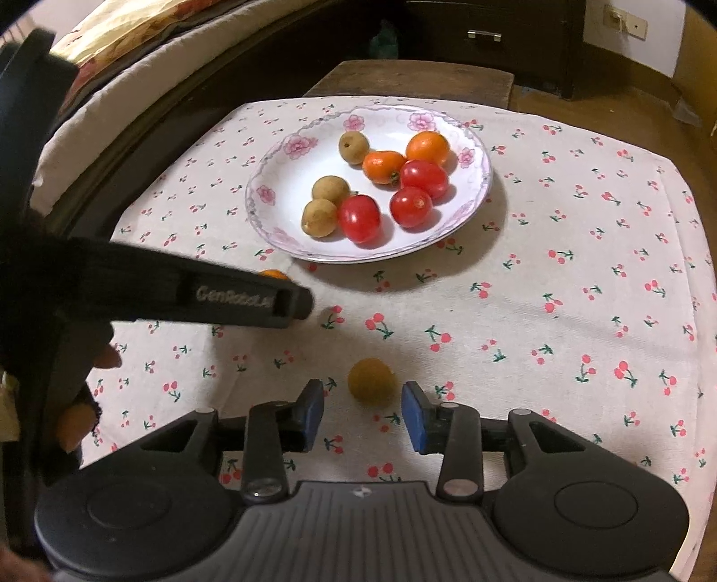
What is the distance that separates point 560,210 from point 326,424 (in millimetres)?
226

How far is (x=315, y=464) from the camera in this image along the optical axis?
17.3cm

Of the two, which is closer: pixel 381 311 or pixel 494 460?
pixel 494 460

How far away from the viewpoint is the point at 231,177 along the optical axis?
307 millimetres

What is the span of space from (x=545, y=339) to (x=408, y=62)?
1.493 ft

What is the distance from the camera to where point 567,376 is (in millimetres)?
165

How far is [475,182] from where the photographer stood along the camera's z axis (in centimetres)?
21.1

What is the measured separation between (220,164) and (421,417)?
348 mm

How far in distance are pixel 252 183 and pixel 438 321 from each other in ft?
0.58

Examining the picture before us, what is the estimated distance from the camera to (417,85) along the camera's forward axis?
1.171ft

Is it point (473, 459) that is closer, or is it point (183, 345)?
point (473, 459)

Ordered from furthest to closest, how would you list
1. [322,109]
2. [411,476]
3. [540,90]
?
[540,90]
[322,109]
[411,476]

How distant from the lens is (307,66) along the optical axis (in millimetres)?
521

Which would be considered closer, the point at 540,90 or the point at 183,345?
the point at 183,345

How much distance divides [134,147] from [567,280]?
46.4 cm

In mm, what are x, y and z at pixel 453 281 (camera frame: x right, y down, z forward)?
(58, -19, 205)

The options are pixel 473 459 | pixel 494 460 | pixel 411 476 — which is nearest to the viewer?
pixel 473 459

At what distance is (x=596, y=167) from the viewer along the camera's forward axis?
226 mm

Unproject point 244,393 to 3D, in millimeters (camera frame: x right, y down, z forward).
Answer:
(-74, 52, 199)

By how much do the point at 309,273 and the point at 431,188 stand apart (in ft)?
0.34

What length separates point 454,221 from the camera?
0.19 metres

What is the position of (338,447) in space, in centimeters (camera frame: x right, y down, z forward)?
(-1.3, 7.6, 17.5)

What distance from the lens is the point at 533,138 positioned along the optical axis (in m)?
0.25
